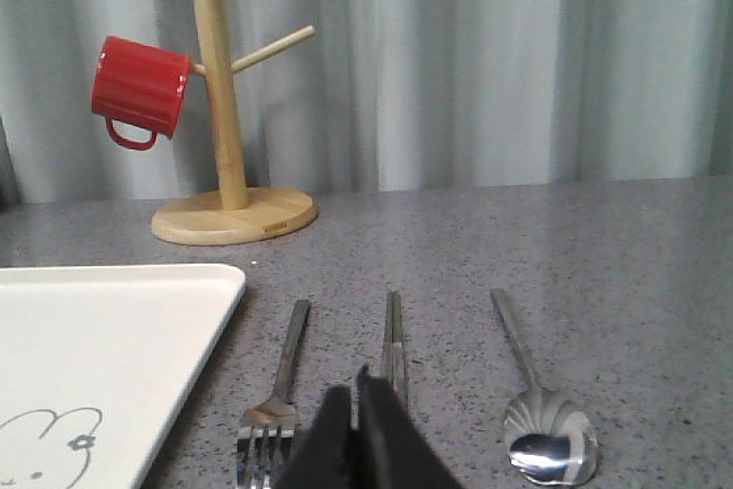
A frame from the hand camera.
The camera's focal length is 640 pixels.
1. Assuming the tray seen at (67, 370) does not move, does the gripper need to slide leftward to line up with it? (Y/N)
Y.
2. To get to the tray seen at (67, 370) in this view, which way must the spoon seen at (548, 433) slide, left or right?
Left.
